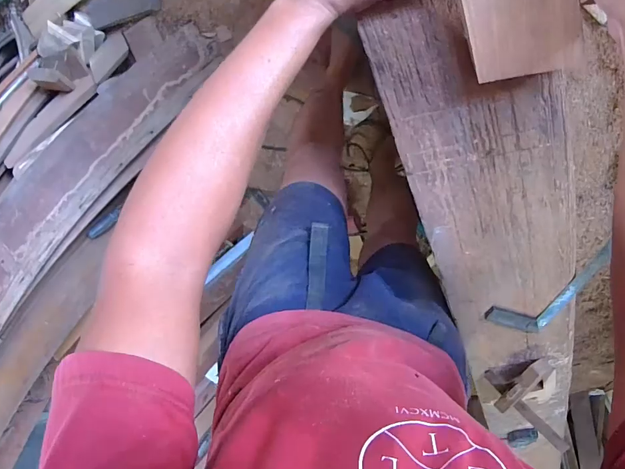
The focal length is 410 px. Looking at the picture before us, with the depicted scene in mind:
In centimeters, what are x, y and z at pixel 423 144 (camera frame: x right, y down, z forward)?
(12.1, -9.9, 43.3)

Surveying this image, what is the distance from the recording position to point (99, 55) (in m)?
1.085

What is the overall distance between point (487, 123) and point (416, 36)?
124mm

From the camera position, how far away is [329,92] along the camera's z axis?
872 mm

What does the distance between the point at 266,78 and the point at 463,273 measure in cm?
38.6

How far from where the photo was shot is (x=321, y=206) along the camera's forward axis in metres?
0.621

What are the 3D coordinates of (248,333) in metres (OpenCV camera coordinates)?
(-0.086, 0.127, 0.517)

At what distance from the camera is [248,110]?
0.984ft

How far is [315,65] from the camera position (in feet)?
3.625

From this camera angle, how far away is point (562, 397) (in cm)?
73.9

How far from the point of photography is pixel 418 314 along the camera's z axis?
597 millimetres

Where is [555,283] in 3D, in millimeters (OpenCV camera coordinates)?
(355, 81, 531)

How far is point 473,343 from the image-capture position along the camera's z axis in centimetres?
63.5

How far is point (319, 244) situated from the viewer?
57.1 centimetres

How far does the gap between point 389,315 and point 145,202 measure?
39.8cm

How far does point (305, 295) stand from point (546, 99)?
380 mm
